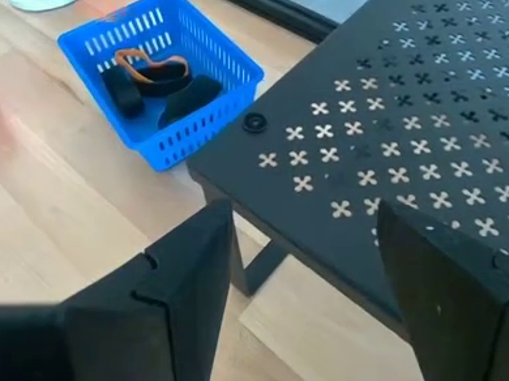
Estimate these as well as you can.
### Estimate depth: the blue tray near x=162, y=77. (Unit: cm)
~38.2 cm

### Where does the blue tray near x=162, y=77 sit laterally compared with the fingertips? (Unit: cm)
11.0 cm to the left

